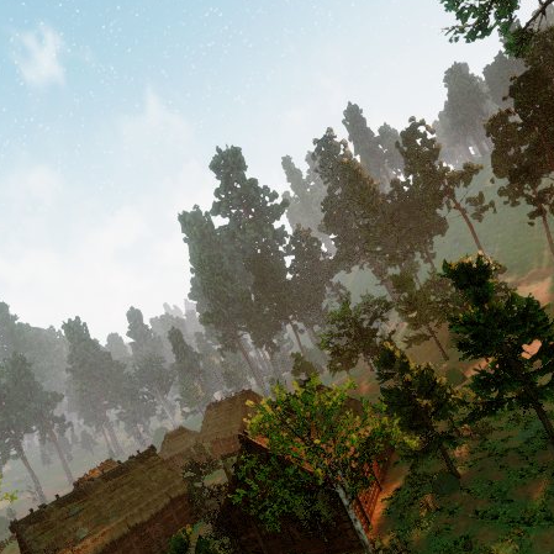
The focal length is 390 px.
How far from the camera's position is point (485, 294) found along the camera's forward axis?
17.9 metres

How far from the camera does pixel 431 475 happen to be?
2340cm

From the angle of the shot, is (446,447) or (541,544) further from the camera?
(446,447)

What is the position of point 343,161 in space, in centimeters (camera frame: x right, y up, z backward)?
(1260, 2074, -7521)

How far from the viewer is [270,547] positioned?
21.9 m

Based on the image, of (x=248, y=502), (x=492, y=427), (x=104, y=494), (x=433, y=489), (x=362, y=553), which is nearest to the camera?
(x=362, y=553)

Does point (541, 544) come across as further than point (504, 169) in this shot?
No

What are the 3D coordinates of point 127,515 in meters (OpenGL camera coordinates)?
(-12.79, -20.66, -32.63)

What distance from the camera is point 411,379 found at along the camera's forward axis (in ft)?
69.6

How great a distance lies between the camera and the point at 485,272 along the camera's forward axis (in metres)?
18.4

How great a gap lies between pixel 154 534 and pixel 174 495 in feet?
11.3

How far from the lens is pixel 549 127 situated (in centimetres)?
4512

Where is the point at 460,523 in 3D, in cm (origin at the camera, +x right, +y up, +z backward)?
(915, -1230, -1774)

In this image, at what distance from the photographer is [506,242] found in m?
76.8

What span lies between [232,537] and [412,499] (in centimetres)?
1117

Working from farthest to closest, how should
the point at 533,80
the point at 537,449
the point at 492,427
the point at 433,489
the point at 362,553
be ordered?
the point at 533,80 > the point at 492,427 > the point at 433,489 > the point at 537,449 > the point at 362,553

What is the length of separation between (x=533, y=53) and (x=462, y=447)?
2079 inches

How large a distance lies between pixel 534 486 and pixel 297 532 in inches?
507

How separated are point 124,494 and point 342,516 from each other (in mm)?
23890

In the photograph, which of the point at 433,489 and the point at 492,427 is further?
the point at 492,427

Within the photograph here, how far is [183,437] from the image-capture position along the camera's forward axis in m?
63.5

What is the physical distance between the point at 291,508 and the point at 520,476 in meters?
12.4

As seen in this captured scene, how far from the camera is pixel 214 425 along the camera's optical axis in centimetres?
6080
